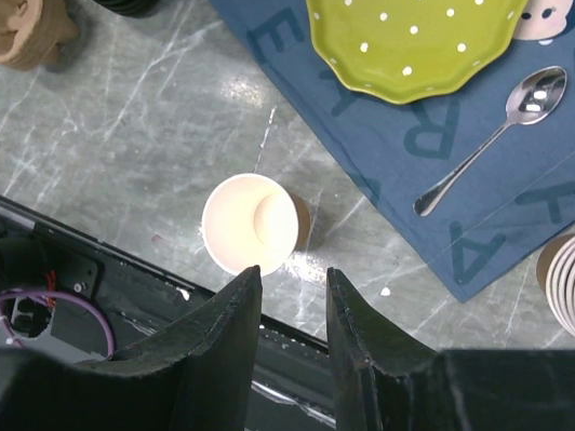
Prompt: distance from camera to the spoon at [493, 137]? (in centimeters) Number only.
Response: 38.0

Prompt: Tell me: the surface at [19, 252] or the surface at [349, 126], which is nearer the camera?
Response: surface at [349, 126]

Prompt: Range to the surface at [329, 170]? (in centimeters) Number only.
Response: 43.3

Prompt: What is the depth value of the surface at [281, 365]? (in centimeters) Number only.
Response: 45.0

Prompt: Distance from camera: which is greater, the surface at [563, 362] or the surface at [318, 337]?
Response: surface at [318, 337]

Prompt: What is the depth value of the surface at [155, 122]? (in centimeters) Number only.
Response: 49.8

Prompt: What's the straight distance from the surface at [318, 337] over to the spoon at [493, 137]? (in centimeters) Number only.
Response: 25.9

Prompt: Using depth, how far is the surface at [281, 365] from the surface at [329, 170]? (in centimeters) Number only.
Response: 21.3

